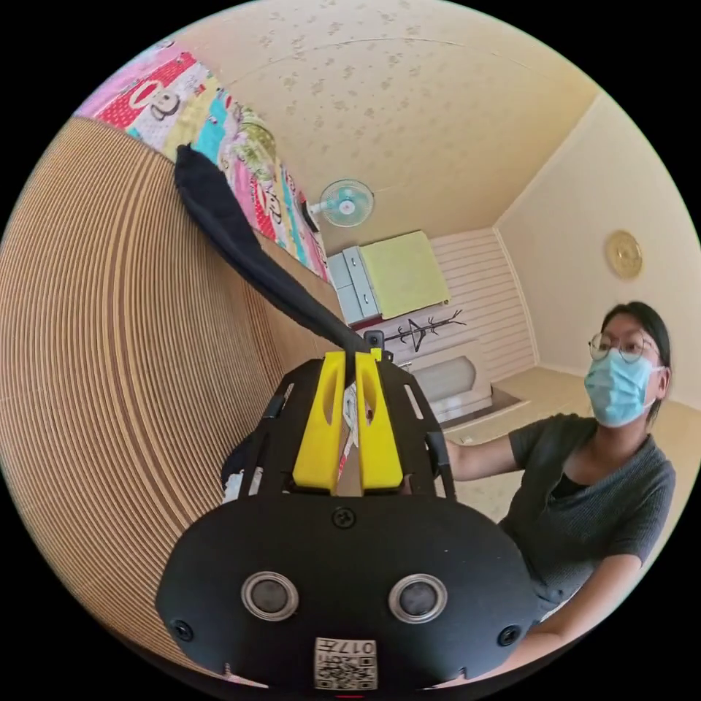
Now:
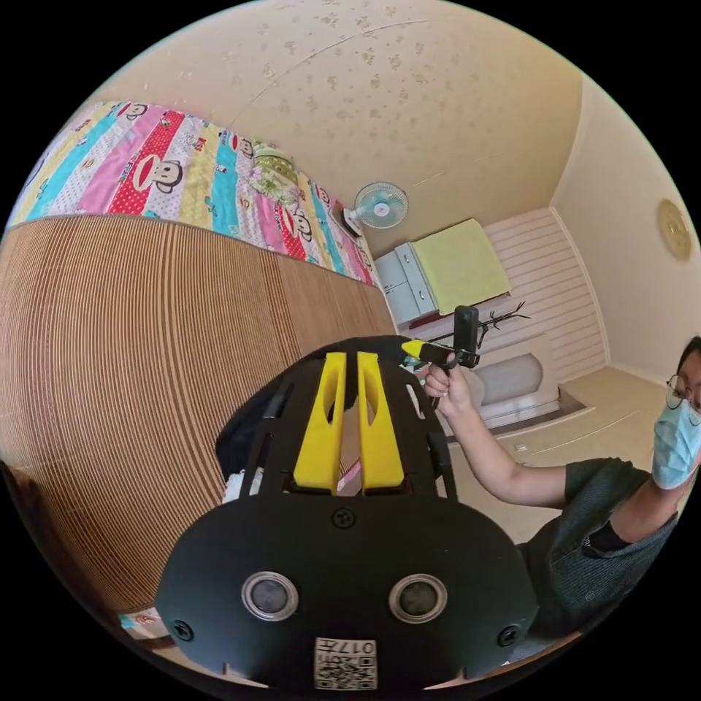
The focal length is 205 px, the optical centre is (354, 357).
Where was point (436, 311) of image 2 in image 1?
[379, 315]
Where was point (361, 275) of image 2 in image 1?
[319, 270]
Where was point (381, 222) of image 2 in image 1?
[343, 220]
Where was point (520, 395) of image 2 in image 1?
[454, 394]
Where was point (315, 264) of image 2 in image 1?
[283, 249]
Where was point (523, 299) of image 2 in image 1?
[459, 308]
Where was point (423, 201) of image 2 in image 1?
[381, 207]
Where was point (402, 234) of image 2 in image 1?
[354, 237]
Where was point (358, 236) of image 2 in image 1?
[317, 231]
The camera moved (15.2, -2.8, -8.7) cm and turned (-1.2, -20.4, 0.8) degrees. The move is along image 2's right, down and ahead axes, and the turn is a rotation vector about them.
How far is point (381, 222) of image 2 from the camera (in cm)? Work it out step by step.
Same point in image 1: (343, 220)
Lens distortion: too large to triangulate
Depth by eye ≈ 125.3 cm
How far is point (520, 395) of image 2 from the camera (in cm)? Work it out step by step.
Same point in image 1: (454, 394)
Lens distortion: too large to triangulate
Depth by eye ≈ 230.5 cm
